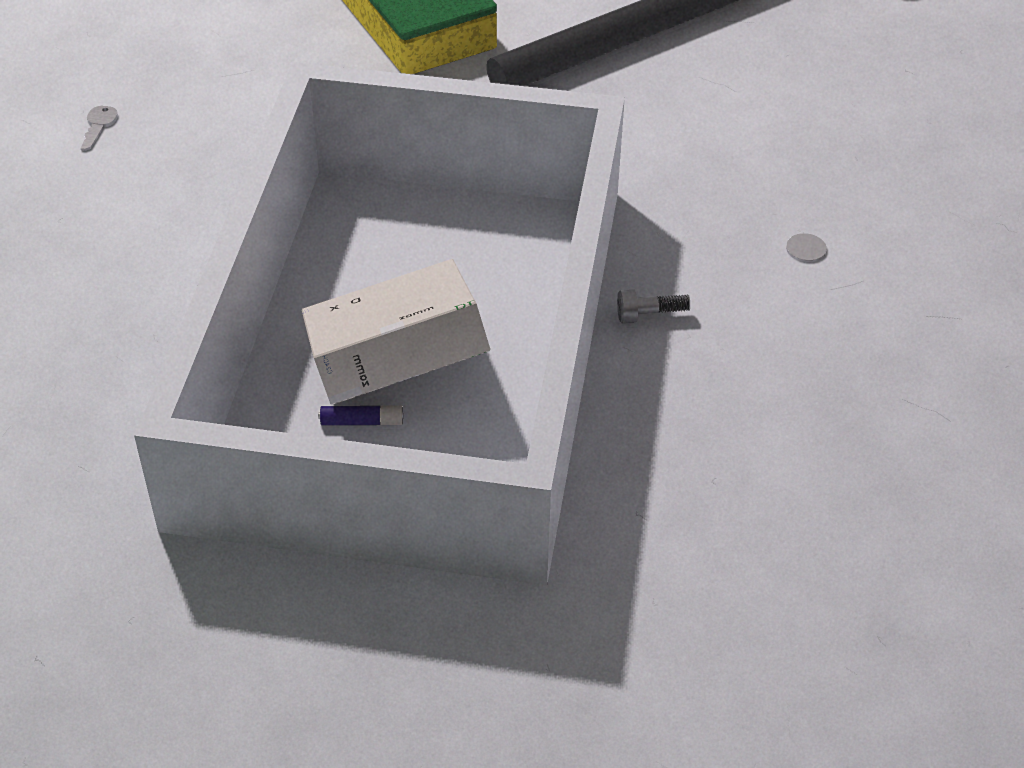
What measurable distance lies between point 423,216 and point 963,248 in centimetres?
32.6

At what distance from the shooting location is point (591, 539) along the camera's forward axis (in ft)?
2.704

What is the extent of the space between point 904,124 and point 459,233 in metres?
0.308

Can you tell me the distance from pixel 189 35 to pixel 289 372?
334mm

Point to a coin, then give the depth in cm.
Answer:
(806, 247), 97.1 cm

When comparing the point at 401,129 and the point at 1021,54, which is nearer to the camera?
the point at 401,129

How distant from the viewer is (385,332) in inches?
32.90

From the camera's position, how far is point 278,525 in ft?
2.638

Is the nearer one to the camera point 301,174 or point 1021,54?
point 301,174

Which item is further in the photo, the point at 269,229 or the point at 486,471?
the point at 269,229

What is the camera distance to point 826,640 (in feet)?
2.572

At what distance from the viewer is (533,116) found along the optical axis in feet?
3.132

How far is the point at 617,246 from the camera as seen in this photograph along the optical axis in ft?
3.194

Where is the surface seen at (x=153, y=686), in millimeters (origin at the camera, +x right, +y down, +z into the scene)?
(-169, 142, 763)

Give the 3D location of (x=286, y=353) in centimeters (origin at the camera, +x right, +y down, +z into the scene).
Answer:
(-12.6, -1.7, 90.7)

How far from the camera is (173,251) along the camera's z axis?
0.967 metres

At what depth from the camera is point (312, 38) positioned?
1114 mm

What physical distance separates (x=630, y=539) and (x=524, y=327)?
0.157m

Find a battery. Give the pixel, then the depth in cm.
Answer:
(360, 415), 86.4 cm
